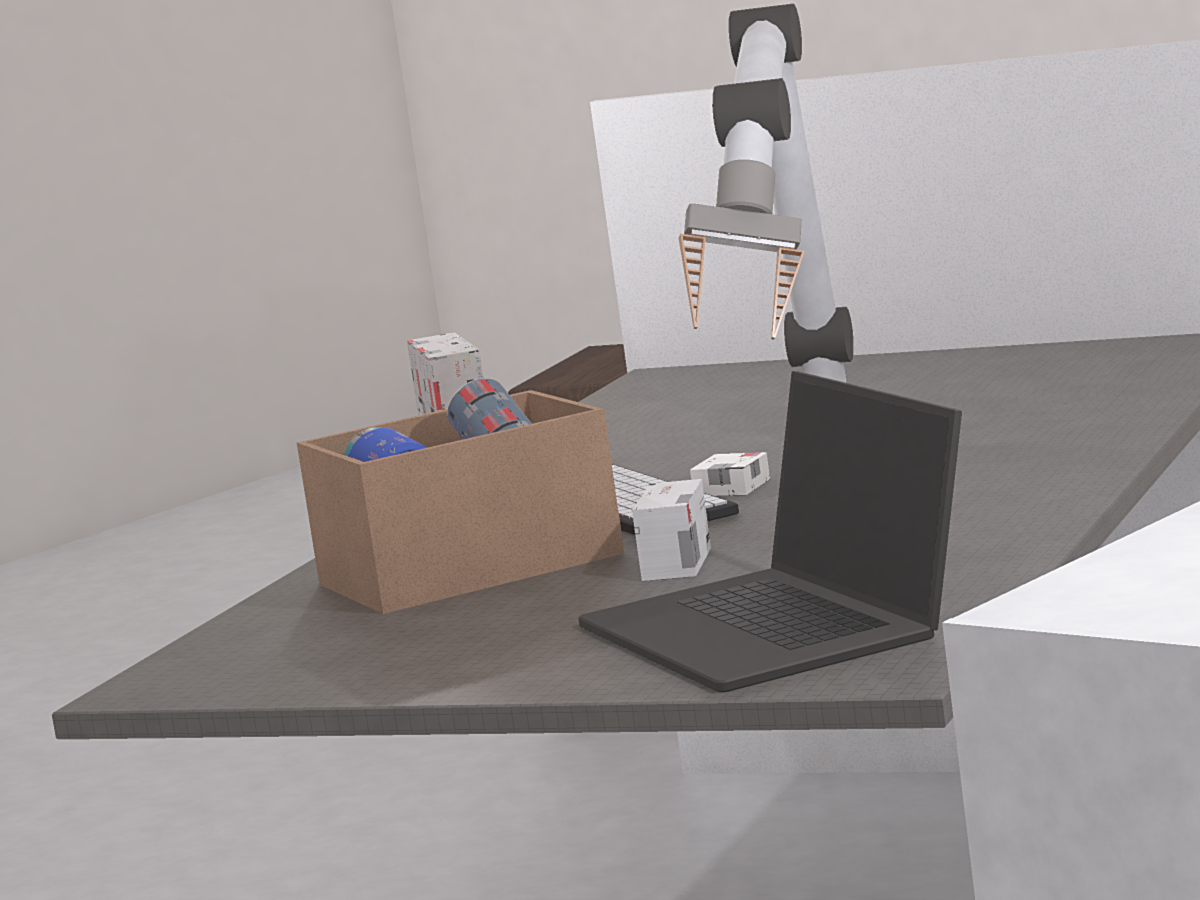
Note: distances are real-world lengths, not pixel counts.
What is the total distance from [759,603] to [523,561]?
0.387 m

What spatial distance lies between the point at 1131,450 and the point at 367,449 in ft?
3.029

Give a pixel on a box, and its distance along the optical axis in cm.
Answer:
(671, 530), 339.0 cm

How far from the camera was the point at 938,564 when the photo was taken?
3.017 meters

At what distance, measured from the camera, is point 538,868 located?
4492mm

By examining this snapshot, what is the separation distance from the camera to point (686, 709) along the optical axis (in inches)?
115.54

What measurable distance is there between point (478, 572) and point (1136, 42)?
333.1 cm

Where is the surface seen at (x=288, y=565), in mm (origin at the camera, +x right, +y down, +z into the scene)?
(-665, 247, 6625)

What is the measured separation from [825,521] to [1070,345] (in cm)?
127.0

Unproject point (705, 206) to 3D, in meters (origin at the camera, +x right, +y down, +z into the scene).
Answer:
(0.117, -0.269, 3.431)

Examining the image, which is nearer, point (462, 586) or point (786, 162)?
point (462, 586)

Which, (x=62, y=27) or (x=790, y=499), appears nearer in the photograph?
(x=790, y=499)

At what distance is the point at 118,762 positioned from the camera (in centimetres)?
533.0

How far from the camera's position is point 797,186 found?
378.8 centimetres

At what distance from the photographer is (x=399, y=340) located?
7.911 m

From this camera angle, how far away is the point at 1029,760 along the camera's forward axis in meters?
2.647

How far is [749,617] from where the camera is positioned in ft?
10.332

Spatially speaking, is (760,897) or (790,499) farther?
(760,897)
